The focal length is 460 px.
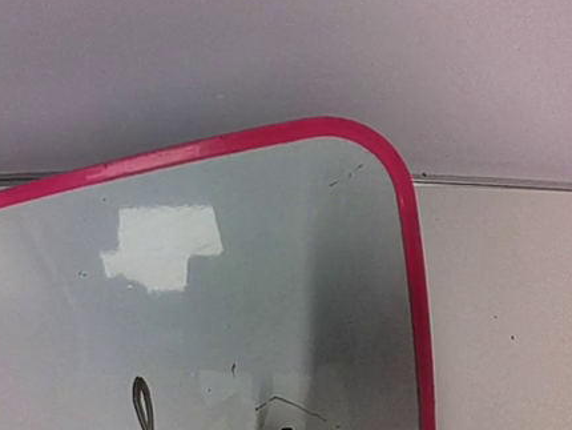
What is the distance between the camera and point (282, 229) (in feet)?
0.424

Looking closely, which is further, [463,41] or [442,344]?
[463,41]

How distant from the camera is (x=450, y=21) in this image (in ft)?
1.258

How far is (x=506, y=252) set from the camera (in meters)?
0.405

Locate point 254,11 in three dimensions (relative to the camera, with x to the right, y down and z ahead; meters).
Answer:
(-0.028, -0.195, 0.410)

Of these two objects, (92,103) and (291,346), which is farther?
(92,103)

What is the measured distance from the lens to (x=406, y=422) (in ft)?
0.455

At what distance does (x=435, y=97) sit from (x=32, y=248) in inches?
16.32

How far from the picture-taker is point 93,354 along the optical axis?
0.434 ft

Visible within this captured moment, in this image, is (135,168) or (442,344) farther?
(442,344)

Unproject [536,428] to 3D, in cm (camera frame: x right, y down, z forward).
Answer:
(19.2, 15.7, 28.5)

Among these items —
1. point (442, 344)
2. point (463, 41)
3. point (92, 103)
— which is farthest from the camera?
point (92, 103)

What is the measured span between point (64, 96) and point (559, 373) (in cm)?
60.5

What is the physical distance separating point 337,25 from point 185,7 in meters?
0.149

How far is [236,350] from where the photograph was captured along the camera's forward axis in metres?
0.133

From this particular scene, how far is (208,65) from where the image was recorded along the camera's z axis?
0.462m

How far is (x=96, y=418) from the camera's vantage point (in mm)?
135

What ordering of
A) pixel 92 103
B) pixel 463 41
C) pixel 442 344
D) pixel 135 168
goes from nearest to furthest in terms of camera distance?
1. pixel 135 168
2. pixel 442 344
3. pixel 463 41
4. pixel 92 103

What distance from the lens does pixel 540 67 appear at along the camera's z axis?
0.394 meters

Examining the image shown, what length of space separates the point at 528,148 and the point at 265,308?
1.464ft

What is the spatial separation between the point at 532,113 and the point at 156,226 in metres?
0.442

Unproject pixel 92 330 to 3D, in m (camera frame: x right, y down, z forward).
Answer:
(-0.060, 0.036, 0.131)

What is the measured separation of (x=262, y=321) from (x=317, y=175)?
0.045 m
